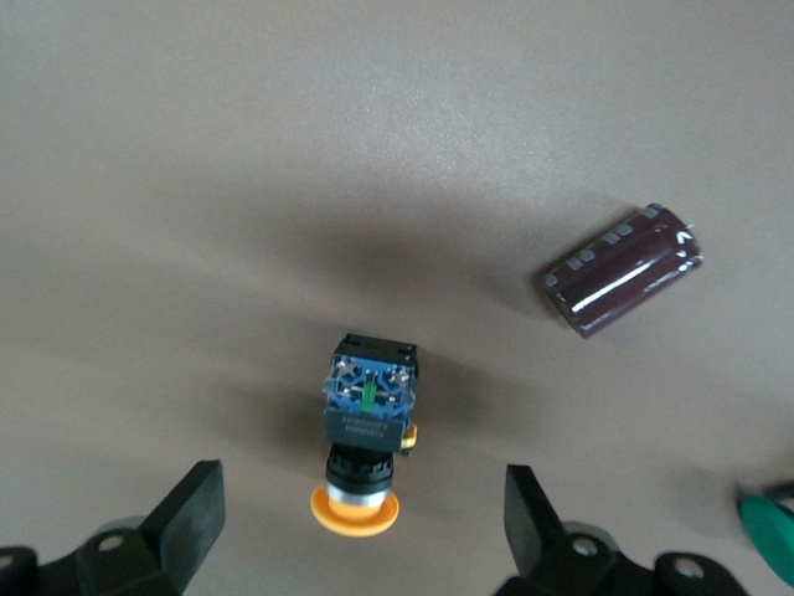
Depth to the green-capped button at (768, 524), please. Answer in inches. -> 8.1 inches.
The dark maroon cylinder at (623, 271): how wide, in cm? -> 3.0 centimetres.
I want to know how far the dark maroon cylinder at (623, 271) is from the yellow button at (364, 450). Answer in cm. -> 12.3 centimetres.
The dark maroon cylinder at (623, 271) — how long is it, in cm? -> 5.3 centimetres.
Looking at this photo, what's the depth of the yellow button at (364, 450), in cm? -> 19.8 centimetres.
